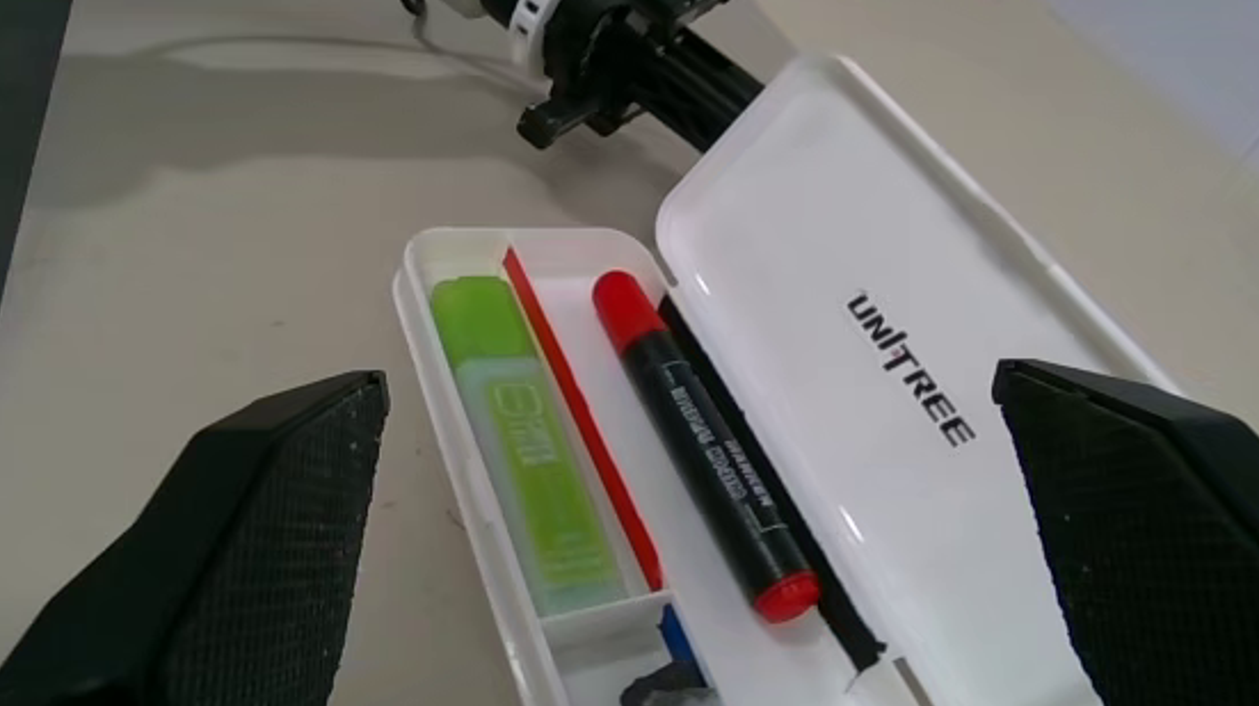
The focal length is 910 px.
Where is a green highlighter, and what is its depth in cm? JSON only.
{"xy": [506, 389], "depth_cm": 25.2}
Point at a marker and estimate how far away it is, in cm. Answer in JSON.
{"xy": [743, 515], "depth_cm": 23.6}
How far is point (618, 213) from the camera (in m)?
0.354
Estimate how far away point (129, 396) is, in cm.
22.6
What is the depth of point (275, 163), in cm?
31.1
